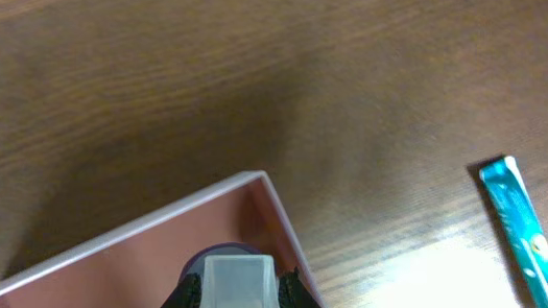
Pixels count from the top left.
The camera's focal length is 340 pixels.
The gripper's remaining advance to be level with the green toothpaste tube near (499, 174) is 17 cm.
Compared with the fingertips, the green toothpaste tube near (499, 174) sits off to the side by 20 cm to the right.
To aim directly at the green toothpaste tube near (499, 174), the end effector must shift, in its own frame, down.
